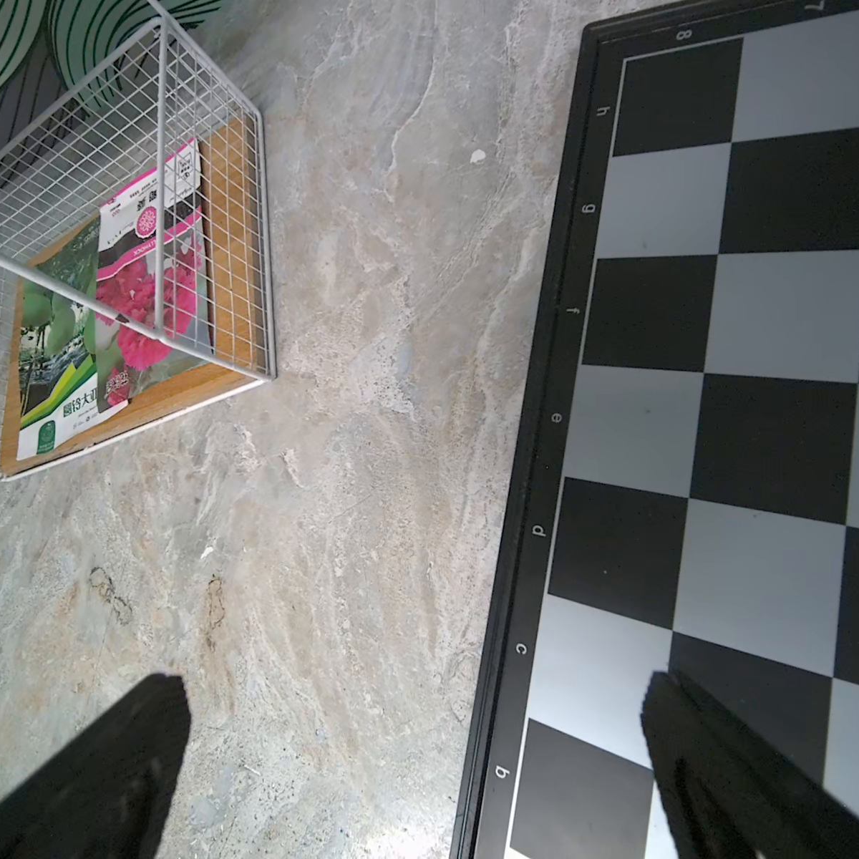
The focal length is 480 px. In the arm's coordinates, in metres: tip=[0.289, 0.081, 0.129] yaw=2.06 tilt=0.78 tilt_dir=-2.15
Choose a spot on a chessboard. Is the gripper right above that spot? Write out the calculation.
Chessboard: at (792, 517)
Spot straight below the gripper: (517, 621)
Gap right in the picture ~ 0.085 m
Gap up in the picture ~ 0.035 m
Picture right, in the arm's axes = (cos(yaw), sin(yaw)) = (cos(2.06), sin(2.06)) = (-0.470, 0.883)
Picture up, in the arm's axes = (-sin(yaw), cos(yaw)) = (-0.883, -0.470)
Move = gap right * picture right + gap up * picture up = 0.085 * (-0.470, 0.883) + 0.035 * (-0.883, -0.470) = (-0.071, 0.059) m
Target = tip + move = (0.289, 0.081) + (-0.071, 0.059) = (0.218, 0.140) m
Distance to move = sqrt((-0.071)**2 + 0.059**2) = 0.092 m
Lined up (within 0.02 m)? 0.092 >= 0.02, so no
